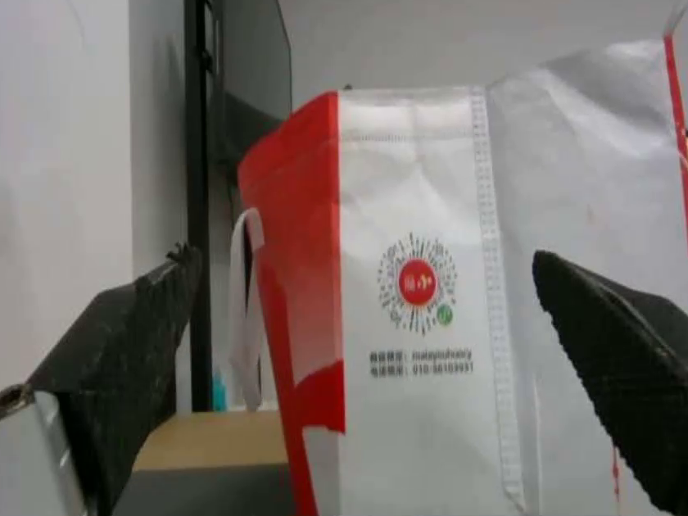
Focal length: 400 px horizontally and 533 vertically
Measured from the camera, point (339, 23) is 291 cm away.
When point (593, 386) and point (56, 423) are compared by distance to the camera, the closer is point (56, 423).
From the lens, point (211, 223) is about 103 cm away.
The distance between the camera and point (491, 47) comes out to 285 cm.
